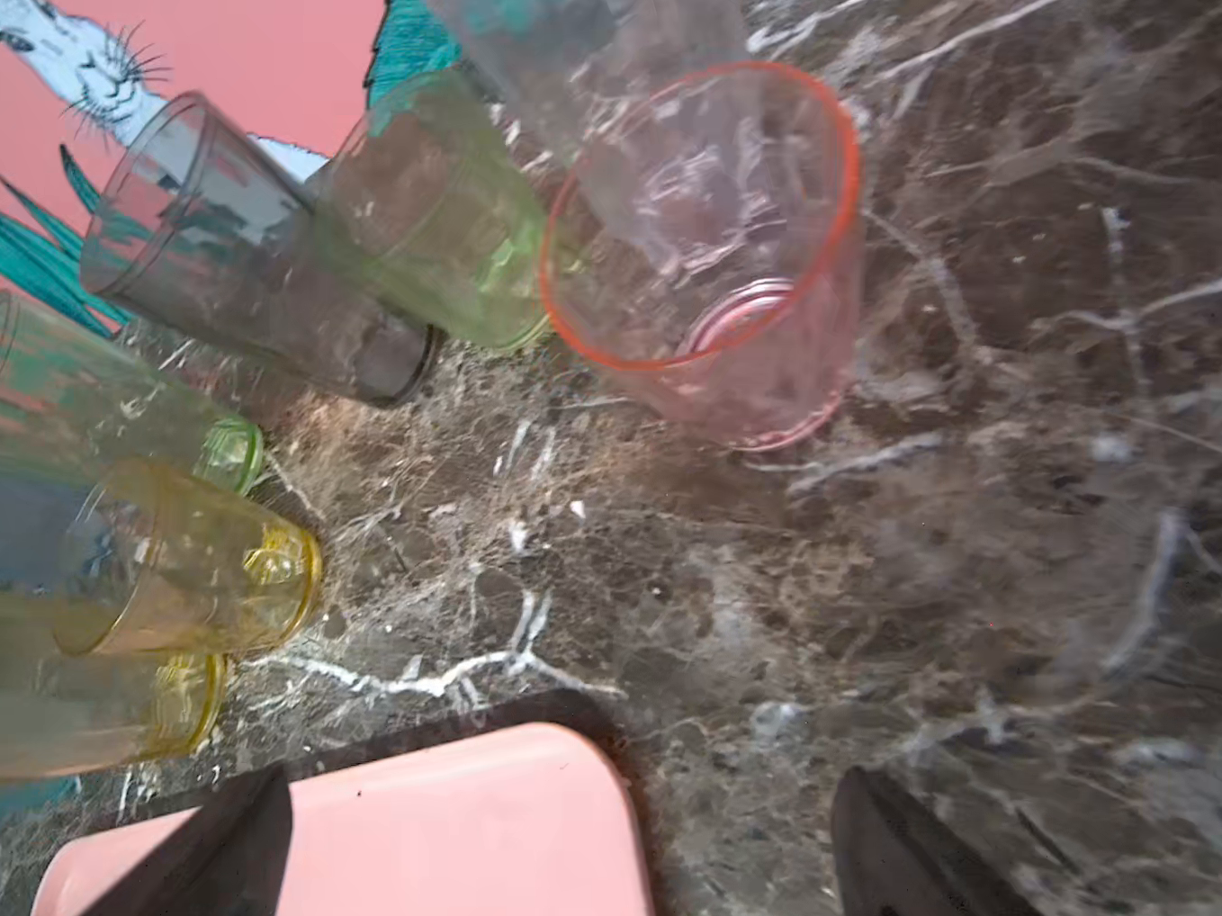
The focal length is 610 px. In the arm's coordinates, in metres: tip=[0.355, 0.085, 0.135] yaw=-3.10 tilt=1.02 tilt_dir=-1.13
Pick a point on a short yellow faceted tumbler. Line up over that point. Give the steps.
Short yellow faceted tumbler: pixel (194, 571)
Where the gripper would land: (760, 781)
Offset right in the picture ≈ -0.208 m
Offset up in the picture ≈ 0.076 m
Picture right, in the arm's axes = (cos(yaw), sin(yaw)) = (cos(-3.10), sin(-3.10)) = (-0.999, -0.042)
Picture up, in the arm's axes = (-sin(yaw), cos(yaw)) = (0.042, -0.999)
Move = offset right × picture right + offset up × picture up = -0.208 × (-0.999, -0.042) + 0.076 × (0.042, -0.999) = (0.211, -0.067) m
New position = tip + move = (0.355, 0.085) + (0.211, -0.067) = (0.566, 0.018) m
Length of the move = √(0.211² + (-0.067)²) = 0.221 m
Lined up to begin with (within 0.02 m)? 0.221 ≥ 0.02, so no
